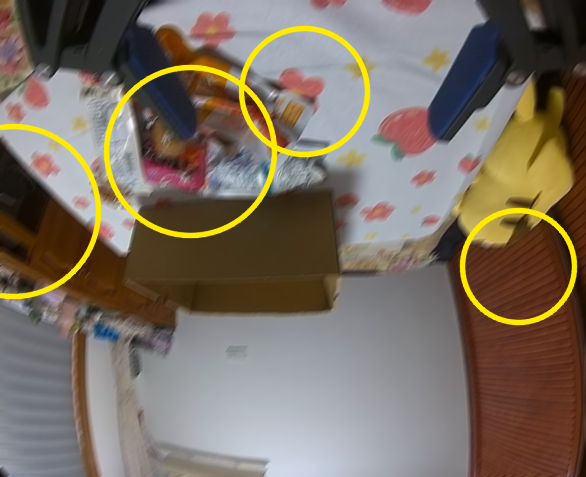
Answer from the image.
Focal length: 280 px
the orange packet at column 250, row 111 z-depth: 0.219 metres.
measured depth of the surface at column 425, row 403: 1.721 metres.
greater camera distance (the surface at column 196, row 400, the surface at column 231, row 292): The surface at column 196, row 400.
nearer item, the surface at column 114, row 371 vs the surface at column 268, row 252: The surface at column 268, row 252.
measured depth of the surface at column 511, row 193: 0.507 metres.
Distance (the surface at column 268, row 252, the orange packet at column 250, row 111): 0.171 metres.
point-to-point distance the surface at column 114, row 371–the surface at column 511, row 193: 2.646 metres.
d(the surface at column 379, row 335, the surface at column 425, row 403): 0.724 metres.
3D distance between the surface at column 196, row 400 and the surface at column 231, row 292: 2.046 metres.
